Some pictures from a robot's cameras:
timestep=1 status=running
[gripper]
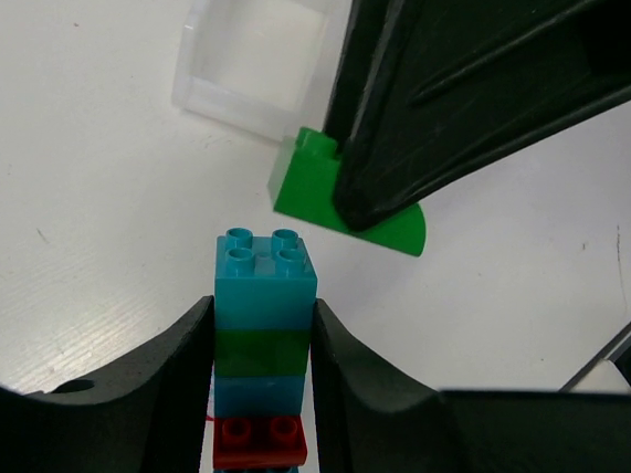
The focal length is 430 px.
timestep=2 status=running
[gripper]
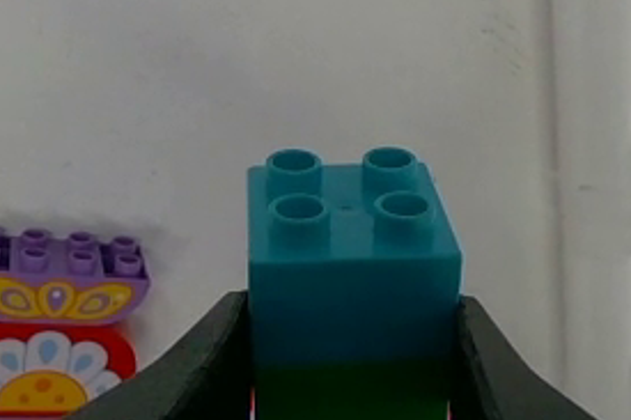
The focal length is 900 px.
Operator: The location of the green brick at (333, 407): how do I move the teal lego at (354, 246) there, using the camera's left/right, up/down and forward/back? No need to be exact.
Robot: 0 inches left; 1 inch down; 0 inches forward.
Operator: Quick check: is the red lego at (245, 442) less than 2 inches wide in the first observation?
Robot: Yes.
